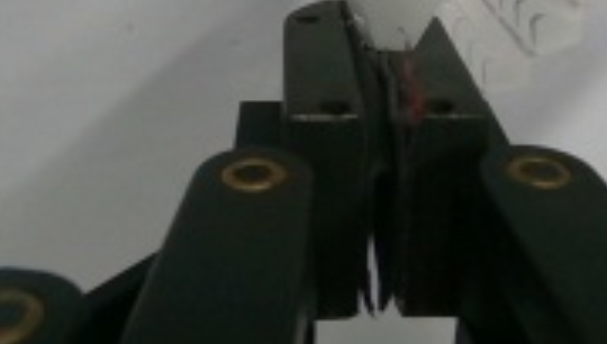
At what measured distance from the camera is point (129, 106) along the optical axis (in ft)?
0.395

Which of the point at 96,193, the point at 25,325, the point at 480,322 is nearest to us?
the point at 25,325

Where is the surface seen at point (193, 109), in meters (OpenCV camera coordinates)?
(-0.018, -0.011, 0.122)

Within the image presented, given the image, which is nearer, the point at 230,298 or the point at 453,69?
the point at 230,298

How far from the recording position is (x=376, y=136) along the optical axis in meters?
0.090

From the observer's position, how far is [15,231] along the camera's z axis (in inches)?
4.58

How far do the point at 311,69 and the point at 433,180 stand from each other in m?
0.022

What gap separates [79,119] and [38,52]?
1.3 centimetres

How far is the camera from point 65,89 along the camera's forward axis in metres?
0.119

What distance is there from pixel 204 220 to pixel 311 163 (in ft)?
0.058

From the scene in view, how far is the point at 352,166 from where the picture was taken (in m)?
0.085

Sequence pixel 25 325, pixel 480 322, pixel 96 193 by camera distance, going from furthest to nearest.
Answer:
1. pixel 96 193
2. pixel 480 322
3. pixel 25 325

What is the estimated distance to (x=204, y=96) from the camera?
4.81 inches

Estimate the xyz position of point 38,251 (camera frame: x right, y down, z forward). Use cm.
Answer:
(-4.1, 1.2, 11.6)

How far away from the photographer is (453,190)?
3.34 inches

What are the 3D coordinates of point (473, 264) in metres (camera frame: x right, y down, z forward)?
(0.019, 0.010, 0.081)

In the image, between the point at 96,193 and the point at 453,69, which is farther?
the point at 96,193

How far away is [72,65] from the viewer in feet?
0.393

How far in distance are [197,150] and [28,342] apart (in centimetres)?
6.4

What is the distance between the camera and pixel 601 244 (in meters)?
0.068

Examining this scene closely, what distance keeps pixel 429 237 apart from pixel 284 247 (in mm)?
25
